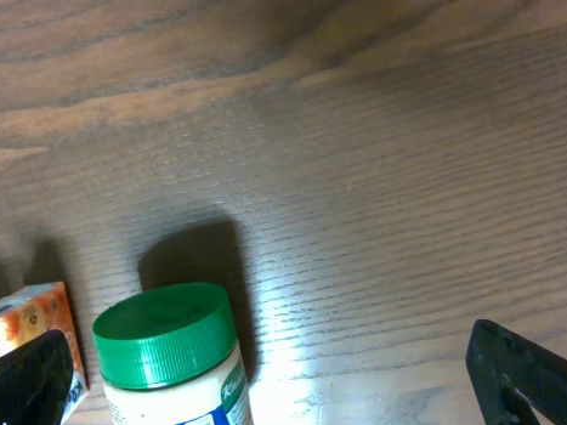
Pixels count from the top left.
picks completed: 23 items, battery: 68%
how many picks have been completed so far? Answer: 23 items have been picked so far.
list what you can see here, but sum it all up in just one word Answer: packages
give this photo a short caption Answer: green-capped container on a wooden table
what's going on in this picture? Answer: a white container with a green lid stands on a brown wood surface next to an orange and white package, with dark gripper tips at the lower edges.
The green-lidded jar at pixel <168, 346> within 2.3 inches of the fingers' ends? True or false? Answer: False
